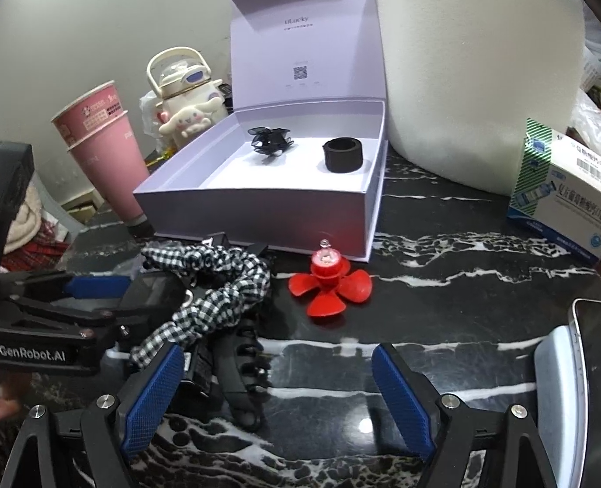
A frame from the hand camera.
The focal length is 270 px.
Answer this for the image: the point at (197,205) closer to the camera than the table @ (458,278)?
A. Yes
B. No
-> B. No
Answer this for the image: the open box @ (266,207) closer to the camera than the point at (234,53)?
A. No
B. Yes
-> B. Yes
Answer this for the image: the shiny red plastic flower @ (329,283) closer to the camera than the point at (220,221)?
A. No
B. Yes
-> B. Yes
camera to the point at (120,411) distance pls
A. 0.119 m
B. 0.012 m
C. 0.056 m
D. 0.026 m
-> C. 0.056 m
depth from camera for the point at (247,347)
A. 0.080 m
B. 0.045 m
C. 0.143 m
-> C. 0.143 m
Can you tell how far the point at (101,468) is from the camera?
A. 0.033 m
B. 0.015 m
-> A. 0.033 m
